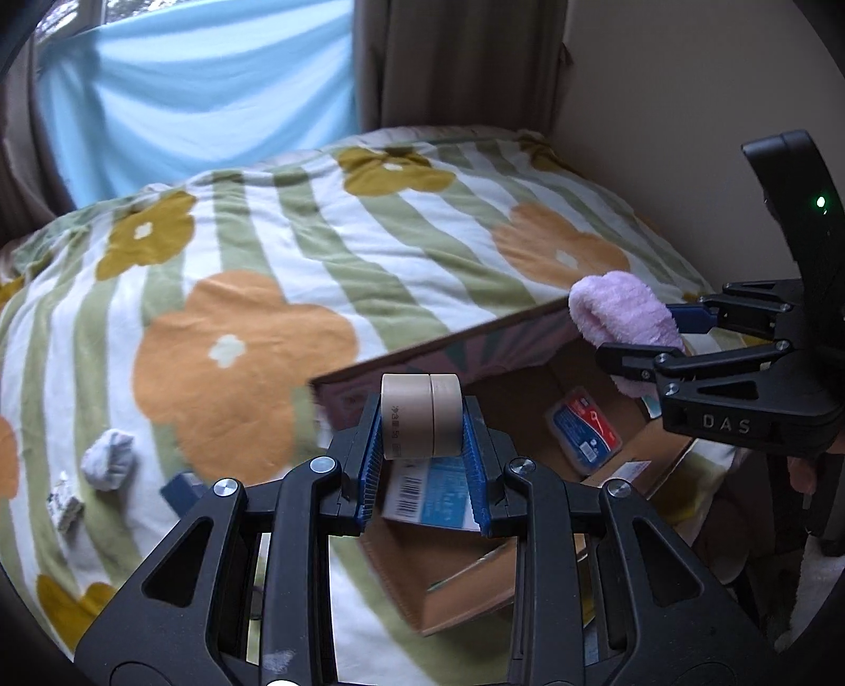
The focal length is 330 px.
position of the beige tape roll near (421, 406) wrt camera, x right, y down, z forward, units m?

-0.001, 0.029, 0.110

